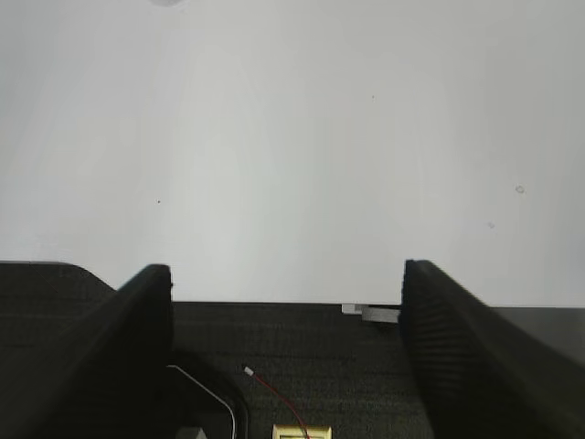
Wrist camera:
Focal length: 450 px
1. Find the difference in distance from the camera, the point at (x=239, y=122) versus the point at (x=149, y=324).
Around 22.3 centimeters deeper.
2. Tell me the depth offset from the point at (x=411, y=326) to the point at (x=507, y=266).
Around 20.2 centimeters, I think.
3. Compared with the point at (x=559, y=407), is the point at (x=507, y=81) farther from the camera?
Yes.
